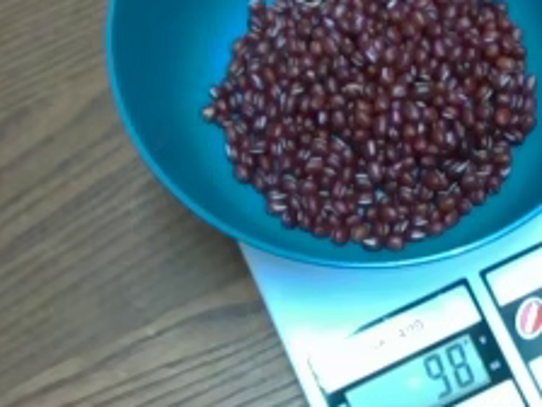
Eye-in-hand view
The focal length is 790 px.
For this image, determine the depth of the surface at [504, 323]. That's 29.0 centimeters.
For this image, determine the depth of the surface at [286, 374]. That's 31.4 centimeters.
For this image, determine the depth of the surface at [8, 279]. That's 34.5 centimeters.
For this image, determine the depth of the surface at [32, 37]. That's 38.4 centimeters.
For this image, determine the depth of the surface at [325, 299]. That's 30.1 centimeters.
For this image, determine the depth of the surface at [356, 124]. That's 29.2 centimeters.
